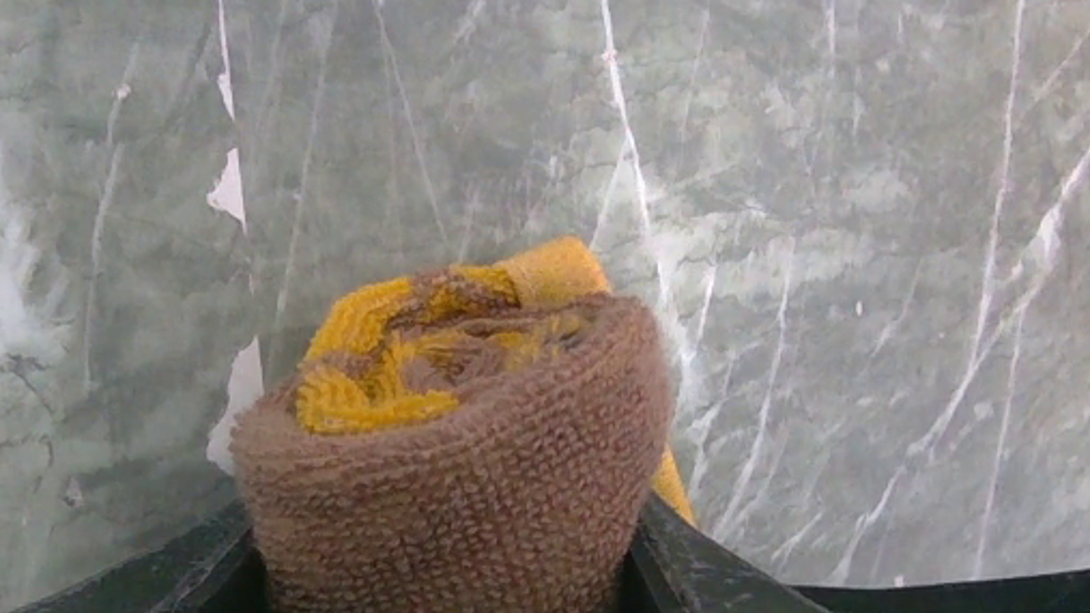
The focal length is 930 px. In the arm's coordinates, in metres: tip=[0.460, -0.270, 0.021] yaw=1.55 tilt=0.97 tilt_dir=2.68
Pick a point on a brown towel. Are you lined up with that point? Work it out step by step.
Brown towel: at (448, 521)
Where the gripper would land if lowered vertically: (415, 457)
Gap right in the picture: about -0.025 m, after correcting for the viewing angle (in raw pixels, the point is right of the landing spot)
Gap up in the picture: about 0.002 m
Picture right, in the arm's axes = (cos(yaw), sin(yaw)) = (cos(1.55), sin(1.55)) = (0.021, 1.000)
Picture up, in the arm's axes = (-sin(yaw), cos(yaw)) = (-1.000, 0.021)
Move = gap right * picture right + gap up * picture up = -0.025 * (0.021, 1.000) + 0.002 * (-1.000, 0.021) = (-0.003, -0.025) m
New position = tip + move = (0.460, -0.270) + (-0.003, -0.025) = (0.457, -0.295) m
Length of the move = sqrt((-0.003)^2 + (-0.025)^2) = 0.025 m
Lined up (within 0.02 m)? 0.025 >= 0.02, so no
